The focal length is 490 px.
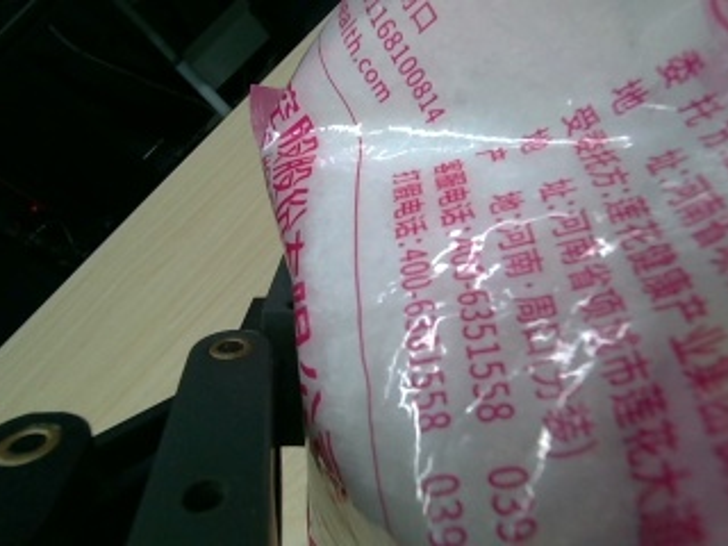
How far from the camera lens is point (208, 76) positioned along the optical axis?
1.494m

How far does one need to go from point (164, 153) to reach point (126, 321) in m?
1.586

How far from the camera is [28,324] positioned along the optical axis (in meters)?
0.436

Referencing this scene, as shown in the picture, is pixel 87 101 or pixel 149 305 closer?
pixel 149 305

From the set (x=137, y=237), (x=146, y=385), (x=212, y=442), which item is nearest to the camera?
(x=212, y=442)

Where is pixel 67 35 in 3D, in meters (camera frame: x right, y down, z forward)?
(-0.729, -0.585, 1.209)

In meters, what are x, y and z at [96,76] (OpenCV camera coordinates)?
(-0.715, -0.527, 1.317)

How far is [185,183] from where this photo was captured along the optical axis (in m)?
0.419

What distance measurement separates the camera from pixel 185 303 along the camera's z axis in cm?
32.1

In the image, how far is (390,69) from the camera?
92 mm

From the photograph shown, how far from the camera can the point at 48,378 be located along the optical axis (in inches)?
14.37

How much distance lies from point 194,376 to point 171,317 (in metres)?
0.267

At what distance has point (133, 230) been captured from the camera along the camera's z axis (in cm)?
42.4

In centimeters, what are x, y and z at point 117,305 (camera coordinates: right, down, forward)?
(-18.4, 2.5, 36.8)

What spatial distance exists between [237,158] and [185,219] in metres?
0.063

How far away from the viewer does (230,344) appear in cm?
8.2

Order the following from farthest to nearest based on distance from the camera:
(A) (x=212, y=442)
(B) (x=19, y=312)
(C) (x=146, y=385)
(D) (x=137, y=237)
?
(B) (x=19, y=312)
(D) (x=137, y=237)
(C) (x=146, y=385)
(A) (x=212, y=442)

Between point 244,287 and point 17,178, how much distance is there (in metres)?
1.508

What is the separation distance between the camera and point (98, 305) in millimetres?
384

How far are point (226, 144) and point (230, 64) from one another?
48.84 inches

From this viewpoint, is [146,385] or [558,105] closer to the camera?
[558,105]

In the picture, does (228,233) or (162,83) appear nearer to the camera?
(228,233)

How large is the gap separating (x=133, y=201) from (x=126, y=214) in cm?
11.3
